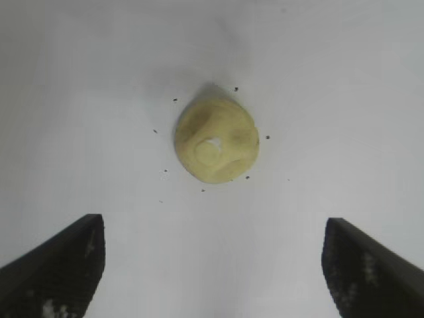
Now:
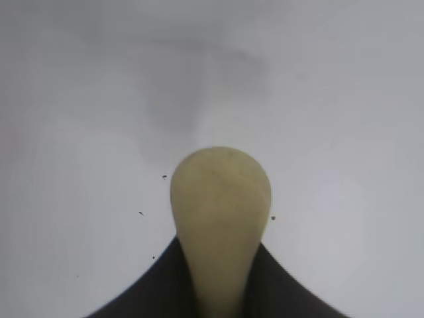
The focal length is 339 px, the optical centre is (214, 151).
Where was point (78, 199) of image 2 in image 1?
[105, 117]
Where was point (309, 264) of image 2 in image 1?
[301, 181]
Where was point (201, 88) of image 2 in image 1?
[213, 21]
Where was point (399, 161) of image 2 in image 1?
[382, 90]
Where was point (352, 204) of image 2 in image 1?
[340, 128]
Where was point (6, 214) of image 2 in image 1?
[44, 130]
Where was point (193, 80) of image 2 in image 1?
[206, 13]
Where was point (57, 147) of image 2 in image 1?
[89, 71]
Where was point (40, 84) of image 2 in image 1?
[76, 15]
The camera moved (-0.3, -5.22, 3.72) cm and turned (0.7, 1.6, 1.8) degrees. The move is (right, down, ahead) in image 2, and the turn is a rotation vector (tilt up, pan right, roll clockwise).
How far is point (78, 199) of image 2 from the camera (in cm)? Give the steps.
Match in image 1: (105, 117)
Lens distortion: small
Without the rotation = (105, 117) rotated by (-0.7, -1.6, -1.8) degrees = (94, 124)
Disparity in y = 124 - 199 = -75 px
Pixels from centre = 124 - 151 = -27 px
Depth = (focal length * move down - pixels from centre * move ahead) / disparity = (339 * (-5.22) - (-27) * 3.72) / (-75) = (-1769.58 - (-100.44)) / (-75) = -1669.14 / (-75) = 22.3 cm
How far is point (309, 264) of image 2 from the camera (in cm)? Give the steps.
Match in image 1: (301, 181)
Lens distortion: small
Without the rotation = (301, 181) rotated by (-0.7, -1.6, -1.8) degrees = (292, 182)
Disparity in y = 182 - 264 = -82 px
Pixels from centre = 182 - 151 = 31 px
Depth = (focal length * move down - pixels from centre * move ahead) / disparity = (339 * (-5.22) - 31 * 3.72) / (-82) = (-1769.58 - 115.32) / (-82) = -1884.9 / (-82) = 23.0 cm
